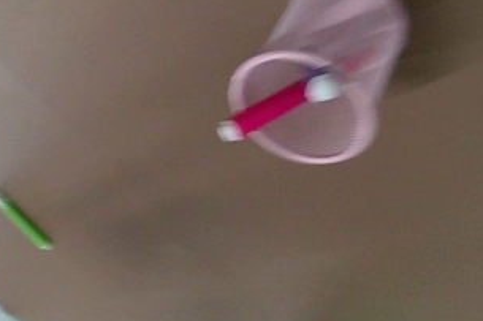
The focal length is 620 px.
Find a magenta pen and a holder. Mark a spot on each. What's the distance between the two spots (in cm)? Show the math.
Magenta pen: at (276, 108), depth: about 39.1 cm
Holder: at (347, 56), depth: about 35.5 cm
Gap across the image: about 4.5 cm
Depth gap = 39.1 - 35.5 = 3.6 cm
Straight-line distance = sqrt(gap across the image^2 + depth gap^2) = sqrt(4.5^2 + 3.6^2) = 5.8 cm
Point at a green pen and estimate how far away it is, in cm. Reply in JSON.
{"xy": [19, 219], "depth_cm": 95.1}
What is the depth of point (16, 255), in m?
1.09
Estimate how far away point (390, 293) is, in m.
0.63
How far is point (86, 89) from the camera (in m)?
0.65
